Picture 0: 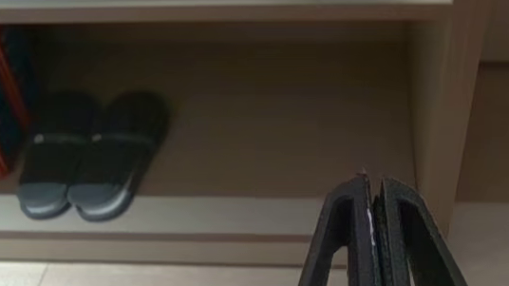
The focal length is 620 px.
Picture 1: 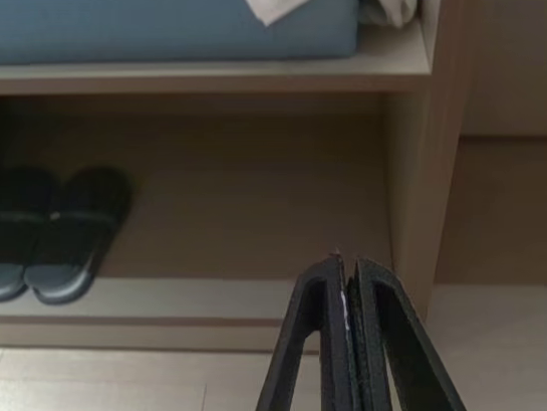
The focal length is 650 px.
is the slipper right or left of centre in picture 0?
left

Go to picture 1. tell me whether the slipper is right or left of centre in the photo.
left

